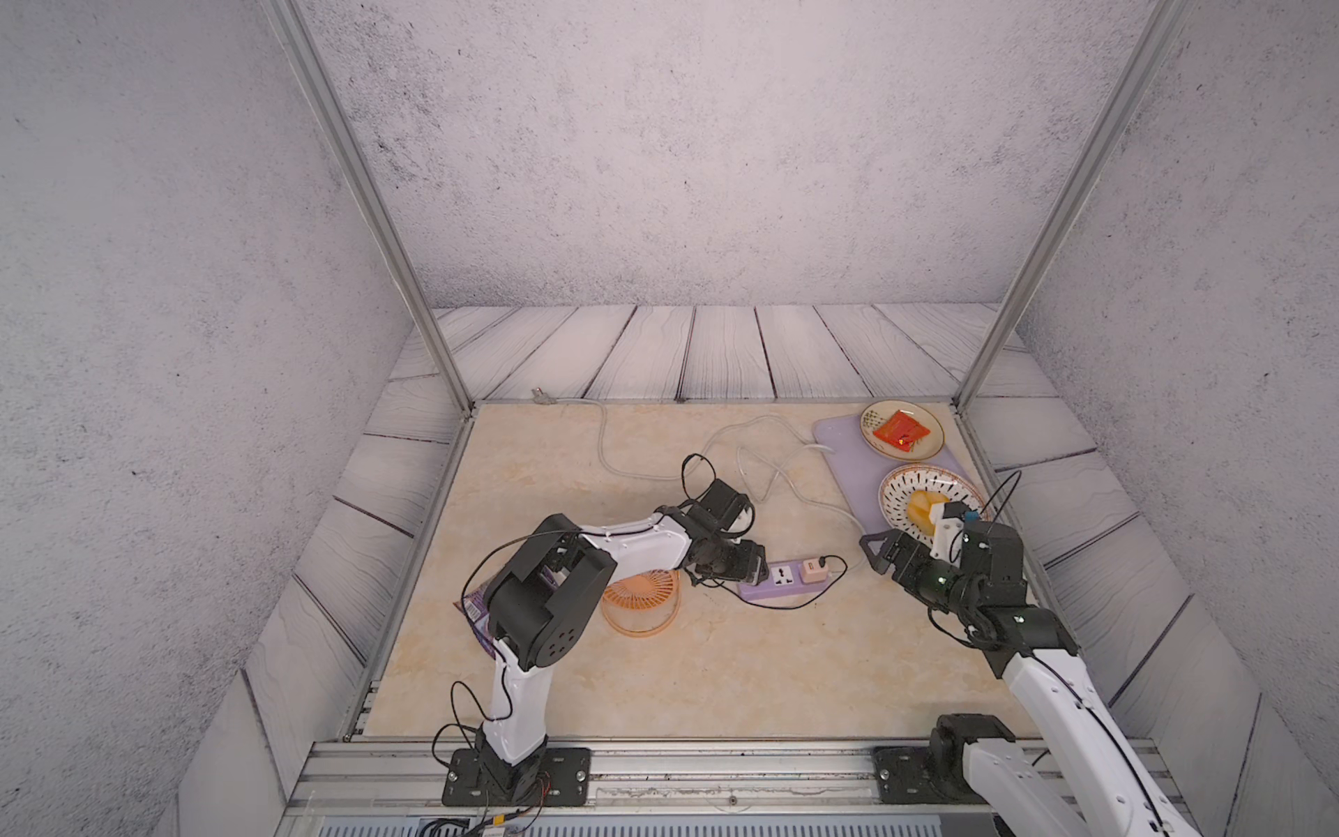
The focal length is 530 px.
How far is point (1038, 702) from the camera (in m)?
0.51
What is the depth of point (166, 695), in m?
0.55
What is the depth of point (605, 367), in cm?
119.6
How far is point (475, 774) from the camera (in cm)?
74.4
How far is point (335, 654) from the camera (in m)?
0.82
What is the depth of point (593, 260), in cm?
100.7
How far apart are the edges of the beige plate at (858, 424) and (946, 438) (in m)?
0.18
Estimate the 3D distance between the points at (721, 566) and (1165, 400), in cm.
67.6
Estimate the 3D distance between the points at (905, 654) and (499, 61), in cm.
110.6
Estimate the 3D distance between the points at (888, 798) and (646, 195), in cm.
100.0
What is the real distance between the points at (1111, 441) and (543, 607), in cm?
90.0
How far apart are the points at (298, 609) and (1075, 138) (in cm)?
137.6
